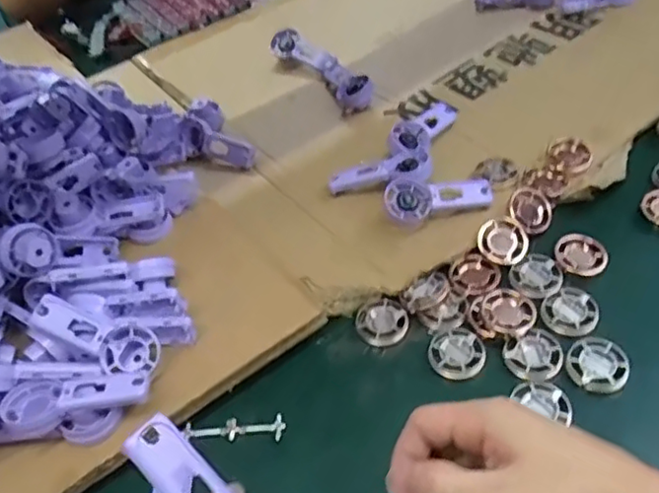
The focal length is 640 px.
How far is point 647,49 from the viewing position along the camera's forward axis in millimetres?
776

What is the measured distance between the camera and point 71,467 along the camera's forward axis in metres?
0.41

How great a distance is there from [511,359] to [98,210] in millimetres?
357

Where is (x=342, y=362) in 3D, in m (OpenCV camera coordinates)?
(0.010, 0.086, 0.474)

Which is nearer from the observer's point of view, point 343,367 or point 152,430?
point 152,430

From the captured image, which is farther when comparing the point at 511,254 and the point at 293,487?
the point at 511,254

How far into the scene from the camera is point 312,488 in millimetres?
411

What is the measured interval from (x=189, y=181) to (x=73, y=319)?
0.17 meters

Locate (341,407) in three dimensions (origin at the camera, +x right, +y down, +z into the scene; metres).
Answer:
(0.009, 0.113, 0.444)

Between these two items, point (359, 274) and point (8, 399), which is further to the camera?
point (359, 274)

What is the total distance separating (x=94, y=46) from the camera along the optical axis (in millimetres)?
911

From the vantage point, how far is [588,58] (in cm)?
71.0

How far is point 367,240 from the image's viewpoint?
552mm

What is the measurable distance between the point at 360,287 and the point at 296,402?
0.365 feet

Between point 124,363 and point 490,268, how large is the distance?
28.8 centimetres

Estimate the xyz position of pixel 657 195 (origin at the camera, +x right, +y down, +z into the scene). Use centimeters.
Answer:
(27.6, -4.3, 53.5)

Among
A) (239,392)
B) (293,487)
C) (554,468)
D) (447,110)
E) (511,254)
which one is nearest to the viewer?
(554,468)

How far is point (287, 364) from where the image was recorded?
47.4cm

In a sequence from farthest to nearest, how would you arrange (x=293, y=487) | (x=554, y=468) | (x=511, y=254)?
(x=511, y=254) → (x=293, y=487) → (x=554, y=468)

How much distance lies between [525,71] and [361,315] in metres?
0.36

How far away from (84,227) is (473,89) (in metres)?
0.41

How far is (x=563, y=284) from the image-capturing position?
49.1 cm

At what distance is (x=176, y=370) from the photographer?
17.95 inches
